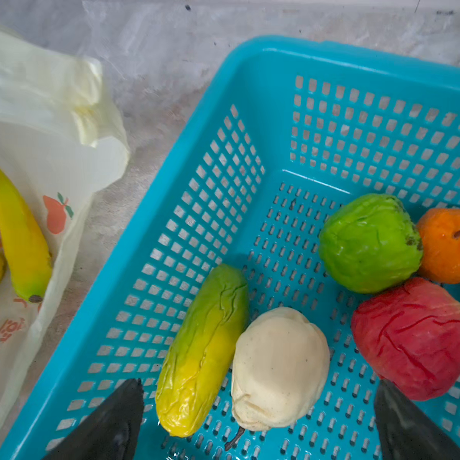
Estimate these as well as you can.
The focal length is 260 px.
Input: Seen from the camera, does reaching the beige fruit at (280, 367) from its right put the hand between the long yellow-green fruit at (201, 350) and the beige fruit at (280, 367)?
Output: no
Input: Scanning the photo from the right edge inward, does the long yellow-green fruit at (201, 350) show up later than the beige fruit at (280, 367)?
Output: yes
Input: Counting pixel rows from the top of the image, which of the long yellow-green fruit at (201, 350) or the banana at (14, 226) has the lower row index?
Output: the banana
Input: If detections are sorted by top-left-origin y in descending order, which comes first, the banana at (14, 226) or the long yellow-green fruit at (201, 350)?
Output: the long yellow-green fruit
